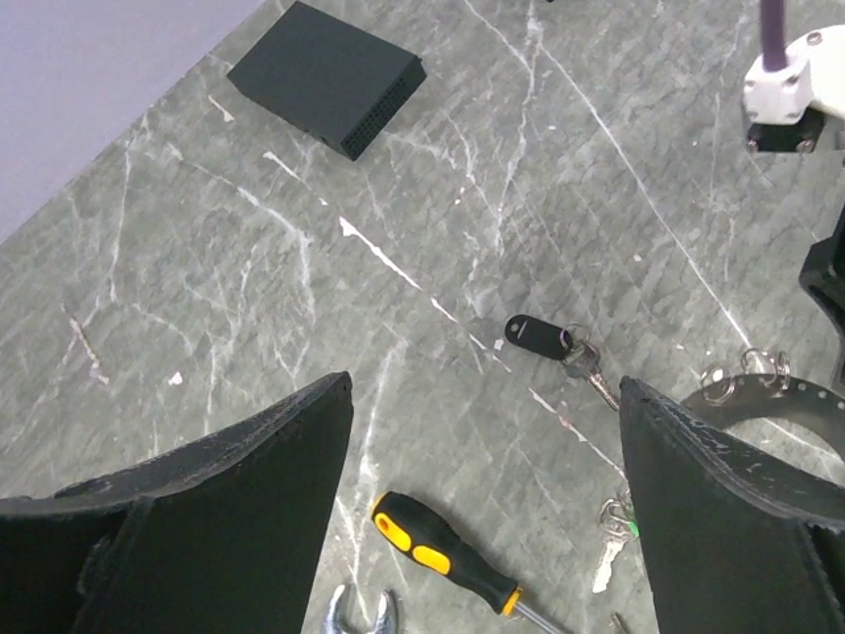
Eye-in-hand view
From the camera's point of view, which way should the gripper move to get away from the screwdriver at (412, 527), right or left?
Right

To have a horizontal scan of the image reach the key at (584, 357) only after the screwdriver at (412, 527), should it begin at the right or left edge?
Left

Bucketing x into two bins where bin 0 is the left half, which does the key at (584, 357) fall in, column 1 or column 0?
Column 1

